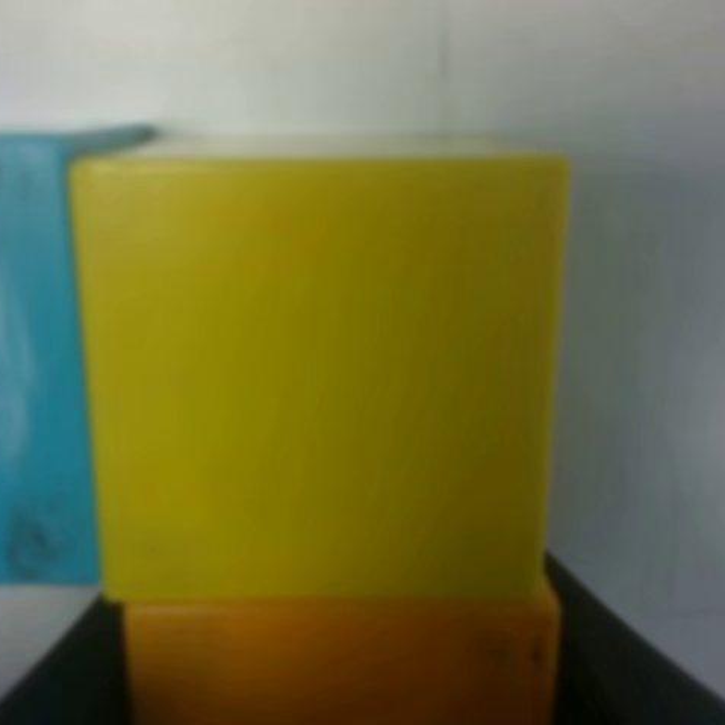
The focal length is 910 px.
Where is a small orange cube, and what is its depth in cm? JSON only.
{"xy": [339, 663], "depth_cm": 8.6}
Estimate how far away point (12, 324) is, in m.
0.080
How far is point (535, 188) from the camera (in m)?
0.072
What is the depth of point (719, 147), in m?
0.111
